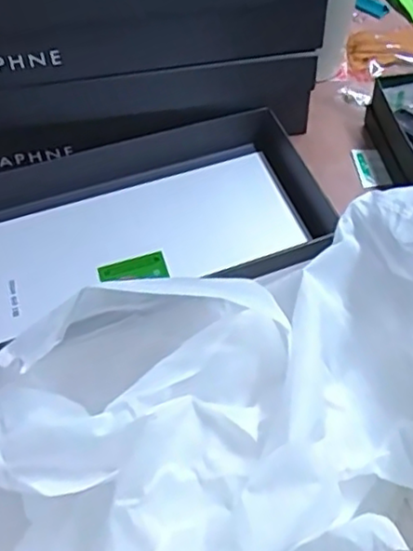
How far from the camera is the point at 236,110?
0.554m

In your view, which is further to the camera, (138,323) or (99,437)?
(138,323)

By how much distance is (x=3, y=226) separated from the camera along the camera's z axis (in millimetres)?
547

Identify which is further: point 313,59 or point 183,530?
point 313,59

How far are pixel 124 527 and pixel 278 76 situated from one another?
1.164 ft

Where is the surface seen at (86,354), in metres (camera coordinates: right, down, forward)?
(-0.066, 0.042, 0.399)

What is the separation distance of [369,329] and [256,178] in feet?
0.811

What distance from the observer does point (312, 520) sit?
1.050ft

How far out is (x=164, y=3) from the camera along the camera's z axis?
455mm

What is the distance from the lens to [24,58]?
1.538 ft

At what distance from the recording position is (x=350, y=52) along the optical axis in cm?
65.4

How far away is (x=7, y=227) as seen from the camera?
549 mm

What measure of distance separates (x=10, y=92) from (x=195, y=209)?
7.92 inches

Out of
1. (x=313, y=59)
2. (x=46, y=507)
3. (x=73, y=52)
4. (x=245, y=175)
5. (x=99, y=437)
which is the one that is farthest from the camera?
(x=245, y=175)

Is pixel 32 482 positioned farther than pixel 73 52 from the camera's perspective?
No

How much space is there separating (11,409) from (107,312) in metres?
0.067

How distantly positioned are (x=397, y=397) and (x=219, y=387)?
4.53 inches

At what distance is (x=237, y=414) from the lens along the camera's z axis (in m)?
0.370

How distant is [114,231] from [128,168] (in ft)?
0.223

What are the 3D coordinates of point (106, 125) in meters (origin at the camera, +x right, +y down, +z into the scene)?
(-0.083, -0.125, 0.540)

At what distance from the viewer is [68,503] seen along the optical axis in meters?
0.380

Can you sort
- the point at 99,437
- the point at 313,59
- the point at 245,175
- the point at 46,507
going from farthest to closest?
the point at 245,175 → the point at 313,59 → the point at 46,507 → the point at 99,437

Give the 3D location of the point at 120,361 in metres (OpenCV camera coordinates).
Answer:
(-0.049, 0.048, 0.409)
